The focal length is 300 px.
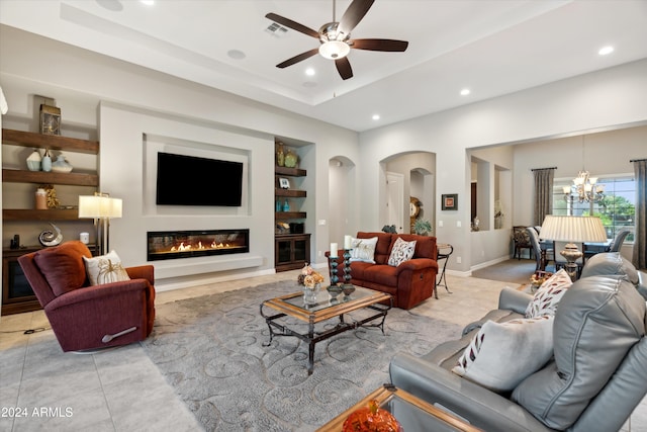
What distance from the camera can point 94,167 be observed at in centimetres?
476

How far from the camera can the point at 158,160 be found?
4973 millimetres

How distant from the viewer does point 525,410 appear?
1.12m

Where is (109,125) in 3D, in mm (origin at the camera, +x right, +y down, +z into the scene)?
(-3165, -1332, 4414)

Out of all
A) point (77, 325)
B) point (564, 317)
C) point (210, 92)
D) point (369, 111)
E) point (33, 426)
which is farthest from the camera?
point (369, 111)

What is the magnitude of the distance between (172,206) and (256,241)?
1.68 m

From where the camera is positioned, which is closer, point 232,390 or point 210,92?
point 232,390

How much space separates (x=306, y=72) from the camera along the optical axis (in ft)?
16.5

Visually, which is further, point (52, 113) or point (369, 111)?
point (369, 111)

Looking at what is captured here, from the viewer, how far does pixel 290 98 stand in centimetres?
573

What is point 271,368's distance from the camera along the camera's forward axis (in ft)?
8.07

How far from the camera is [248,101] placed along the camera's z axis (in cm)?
578

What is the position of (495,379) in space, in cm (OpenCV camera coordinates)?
(72, 68, 125)

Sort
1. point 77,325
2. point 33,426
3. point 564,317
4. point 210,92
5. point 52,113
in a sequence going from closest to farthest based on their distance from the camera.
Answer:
1. point 564,317
2. point 33,426
3. point 77,325
4. point 52,113
5. point 210,92

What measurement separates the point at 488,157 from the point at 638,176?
124 inches

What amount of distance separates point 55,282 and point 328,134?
5.87 metres

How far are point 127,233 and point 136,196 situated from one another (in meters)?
0.58

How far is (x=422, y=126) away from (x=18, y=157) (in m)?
7.11

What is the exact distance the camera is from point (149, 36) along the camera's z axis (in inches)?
160

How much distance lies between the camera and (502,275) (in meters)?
6.25

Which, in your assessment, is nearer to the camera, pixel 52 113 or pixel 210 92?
pixel 52 113

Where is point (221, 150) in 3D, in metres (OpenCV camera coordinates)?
(-1.98, -1.28, 5.82)

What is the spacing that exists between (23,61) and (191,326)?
13.1 ft
